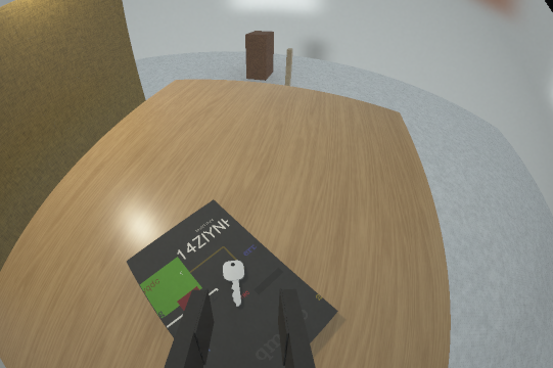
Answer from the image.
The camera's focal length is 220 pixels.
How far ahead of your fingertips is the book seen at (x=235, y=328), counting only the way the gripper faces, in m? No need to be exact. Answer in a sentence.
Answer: Counting only the direction the gripper points, the book seen at (x=235, y=328) is ahead of the jaw tips by 0.05 m.
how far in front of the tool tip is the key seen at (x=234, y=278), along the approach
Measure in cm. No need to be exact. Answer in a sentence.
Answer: In the gripper's forward direction, the gap from the tips to the key seen at (x=234, y=278) measures 8 cm.
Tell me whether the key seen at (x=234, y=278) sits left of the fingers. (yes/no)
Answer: yes
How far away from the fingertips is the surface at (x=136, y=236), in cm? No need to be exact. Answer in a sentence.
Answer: The Euclidean distance from the gripper fingertips to the surface at (x=136, y=236) is 18 cm.
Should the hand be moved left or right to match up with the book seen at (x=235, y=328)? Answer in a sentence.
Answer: In the photo, the book seen at (x=235, y=328) is found to the left of the gripper.
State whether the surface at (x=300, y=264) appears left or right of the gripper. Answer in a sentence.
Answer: Measured against the claw, the surface at (x=300, y=264) lies right.
